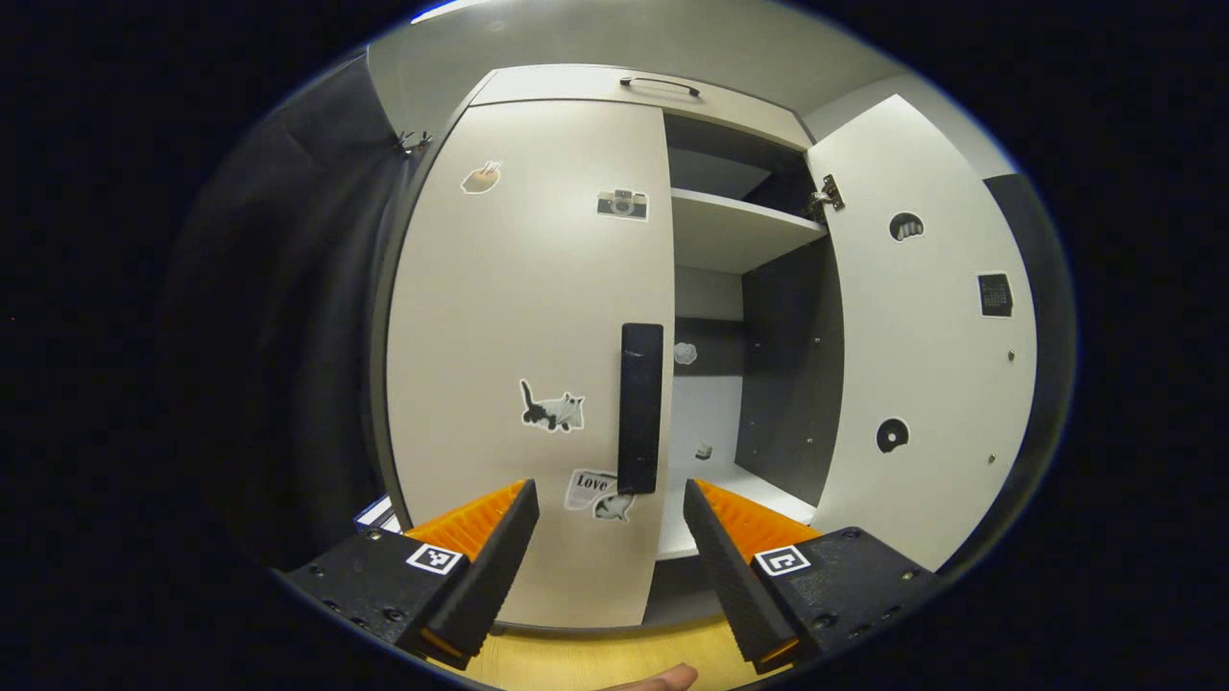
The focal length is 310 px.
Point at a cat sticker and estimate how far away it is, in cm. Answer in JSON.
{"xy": [557, 414], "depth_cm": 22.6}
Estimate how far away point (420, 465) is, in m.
0.21
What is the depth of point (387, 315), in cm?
20.6
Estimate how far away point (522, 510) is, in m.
0.12
